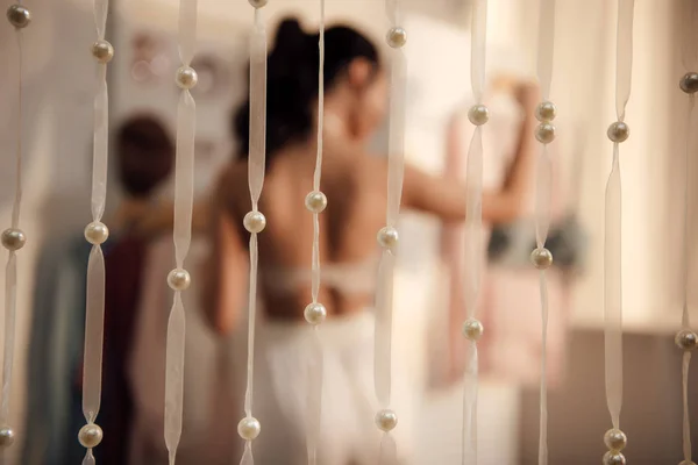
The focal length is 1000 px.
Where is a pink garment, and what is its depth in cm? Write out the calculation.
Location: (501, 281)
Edges: (488, 102), (515, 381)
Size in the image = √((515 − 488)² + (381 − 102)²) = 280 px
Physical size ≈ 60.0 cm
Distance from the camera = focal length × physical size ÷ size in the image = 1000 × 60.0 ÷ 280 = 214.3 cm
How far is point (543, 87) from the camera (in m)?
2.14
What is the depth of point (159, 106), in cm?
212.6
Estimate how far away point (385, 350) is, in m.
2.09
